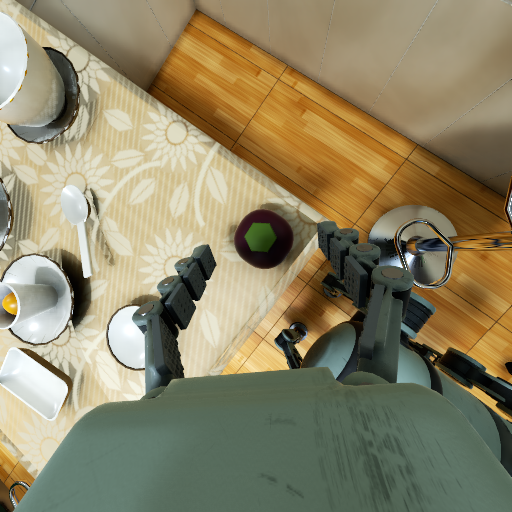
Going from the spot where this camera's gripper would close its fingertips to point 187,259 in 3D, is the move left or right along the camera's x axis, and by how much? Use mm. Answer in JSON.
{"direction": "left", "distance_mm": 57}

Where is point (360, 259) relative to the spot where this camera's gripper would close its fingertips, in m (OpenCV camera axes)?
(0.047, 0.006, -0.056)

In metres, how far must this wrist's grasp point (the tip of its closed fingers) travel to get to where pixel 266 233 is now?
0.018

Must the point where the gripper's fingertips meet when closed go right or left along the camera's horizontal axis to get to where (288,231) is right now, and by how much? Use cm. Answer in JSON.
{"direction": "right", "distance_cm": 2.4}

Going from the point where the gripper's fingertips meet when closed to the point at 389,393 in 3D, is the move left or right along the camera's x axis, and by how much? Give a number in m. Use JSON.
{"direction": "right", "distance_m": 0.019}

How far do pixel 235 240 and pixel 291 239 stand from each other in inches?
2.09

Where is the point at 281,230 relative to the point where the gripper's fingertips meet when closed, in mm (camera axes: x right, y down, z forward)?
(17, -19, 14)

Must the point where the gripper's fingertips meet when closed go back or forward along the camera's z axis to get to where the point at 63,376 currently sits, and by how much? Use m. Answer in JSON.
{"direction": "forward", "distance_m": 0.093}

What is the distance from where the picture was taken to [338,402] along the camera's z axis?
1.36 inches

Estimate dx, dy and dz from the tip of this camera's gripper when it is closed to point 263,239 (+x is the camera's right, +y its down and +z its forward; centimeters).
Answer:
(0.1, -1.0, 1.0)

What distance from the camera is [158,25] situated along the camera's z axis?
0.901m

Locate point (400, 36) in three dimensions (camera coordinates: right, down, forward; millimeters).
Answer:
(458, -696, 582)

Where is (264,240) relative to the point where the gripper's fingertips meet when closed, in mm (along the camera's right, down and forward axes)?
(2, -9, 10)

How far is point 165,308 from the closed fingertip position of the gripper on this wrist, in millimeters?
80

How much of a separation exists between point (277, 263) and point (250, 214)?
5.3cm

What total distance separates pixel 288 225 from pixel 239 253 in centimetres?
5.3

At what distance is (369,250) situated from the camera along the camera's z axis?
0.316 feet

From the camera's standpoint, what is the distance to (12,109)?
194mm

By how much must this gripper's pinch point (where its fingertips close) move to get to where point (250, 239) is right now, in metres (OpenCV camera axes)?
(-0.011, -0.011, 0.011)

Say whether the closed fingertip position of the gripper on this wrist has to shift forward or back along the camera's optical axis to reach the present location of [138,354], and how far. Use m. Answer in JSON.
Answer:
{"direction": "forward", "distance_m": 0.079}
